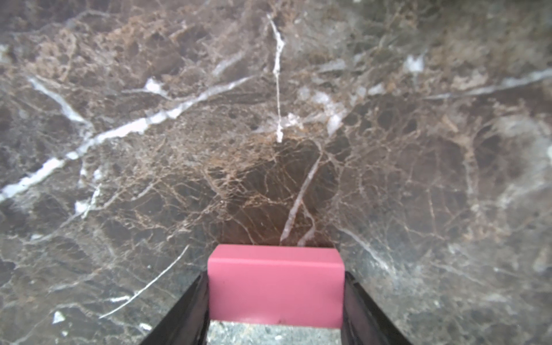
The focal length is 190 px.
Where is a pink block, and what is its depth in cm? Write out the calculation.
Position in the image: (271, 284)
Edge pixels: (208, 283), (343, 288)
Span in the image = √((343 - 208)² + (288 - 283)²) = 135 px
Actual span ≈ 6.0 cm
Depth = focal length · actual span / span in the image = 190 · 6.0 / 135 = 8.4 cm
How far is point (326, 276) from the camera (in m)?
0.084
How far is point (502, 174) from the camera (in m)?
0.092
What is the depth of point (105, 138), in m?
0.100
